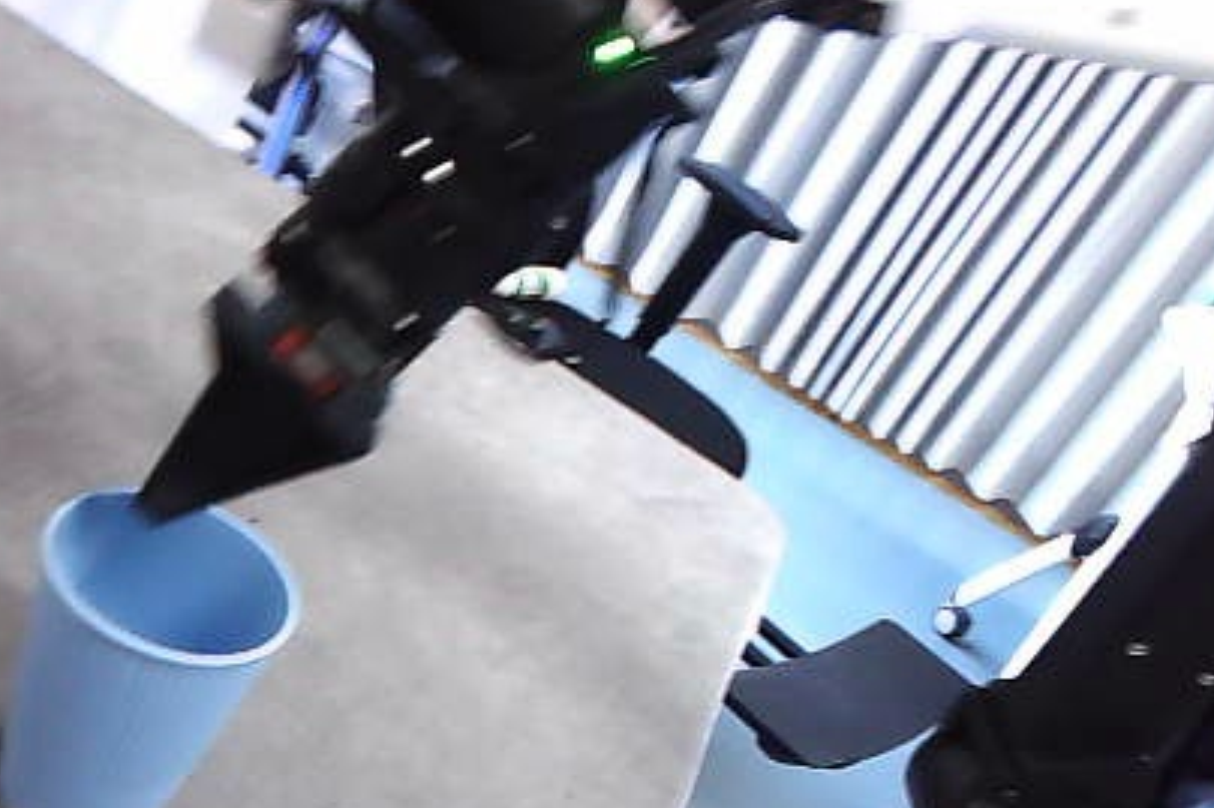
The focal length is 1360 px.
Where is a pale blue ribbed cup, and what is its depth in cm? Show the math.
Pixel: (136, 719)
Edges: (23, 655), (241, 697)
Apparent span = √((241 − 23)² + (697 − 655)²) = 222 px
Physical span ≈ 7.0 cm
Distance = focal length × physical span ÷ apparent span = 1360 × 7.0 ÷ 222 = 42.9 cm
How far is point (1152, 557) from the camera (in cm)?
50.7
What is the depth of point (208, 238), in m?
0.89
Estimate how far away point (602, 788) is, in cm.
63.3
